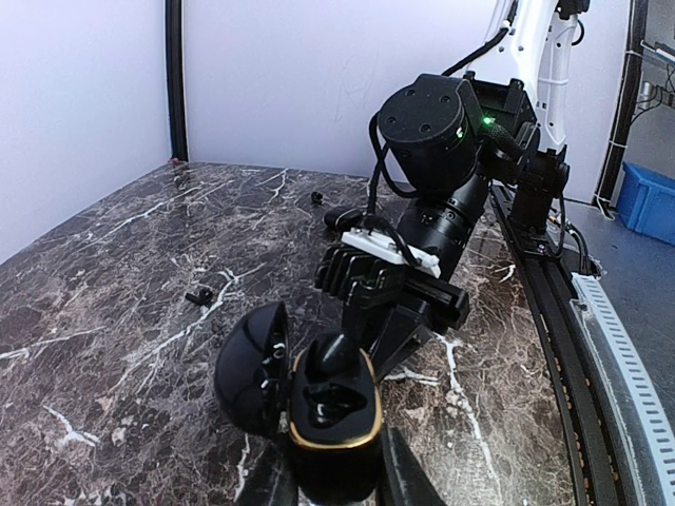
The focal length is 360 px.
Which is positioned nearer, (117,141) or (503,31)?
(503,31)

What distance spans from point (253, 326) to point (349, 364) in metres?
0.027

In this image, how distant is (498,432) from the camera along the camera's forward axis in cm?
22.9

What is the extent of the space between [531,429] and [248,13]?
2.806ft

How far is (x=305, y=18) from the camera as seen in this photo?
0.639 m

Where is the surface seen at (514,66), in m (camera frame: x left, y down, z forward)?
(-0.162, -0.164, 0.258)

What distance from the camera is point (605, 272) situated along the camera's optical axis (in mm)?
423

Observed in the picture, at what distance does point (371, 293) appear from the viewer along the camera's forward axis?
178 millimetres

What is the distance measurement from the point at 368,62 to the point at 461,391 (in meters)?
0.634

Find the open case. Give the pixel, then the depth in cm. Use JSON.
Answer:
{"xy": [335, 416], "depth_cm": 7.4}

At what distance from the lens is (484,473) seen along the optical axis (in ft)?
0.659

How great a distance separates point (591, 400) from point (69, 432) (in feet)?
1.420

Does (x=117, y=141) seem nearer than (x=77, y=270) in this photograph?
No

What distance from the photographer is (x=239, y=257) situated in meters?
0.428

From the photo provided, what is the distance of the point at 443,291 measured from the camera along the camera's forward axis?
0.755 feet

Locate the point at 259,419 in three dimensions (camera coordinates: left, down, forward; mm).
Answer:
(14, 33, 67)

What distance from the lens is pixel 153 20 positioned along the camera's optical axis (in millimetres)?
632

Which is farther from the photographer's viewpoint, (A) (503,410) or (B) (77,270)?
(B) (77,270)
